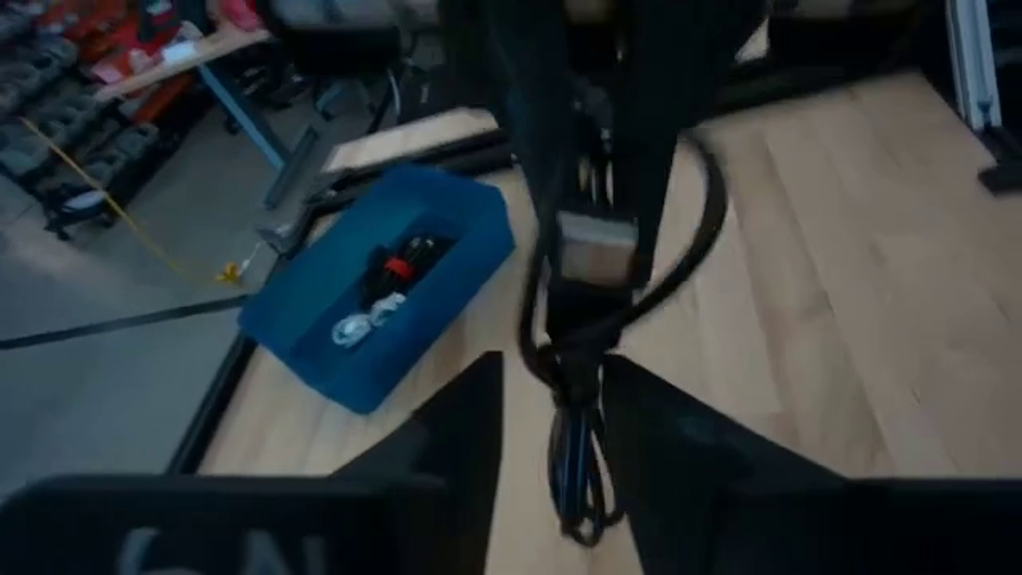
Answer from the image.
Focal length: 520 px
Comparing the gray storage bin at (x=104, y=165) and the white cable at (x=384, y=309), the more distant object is the gray storage bin.
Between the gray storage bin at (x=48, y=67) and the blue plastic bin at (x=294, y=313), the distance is 185.0 inches.
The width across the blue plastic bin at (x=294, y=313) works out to 10.8 inches.
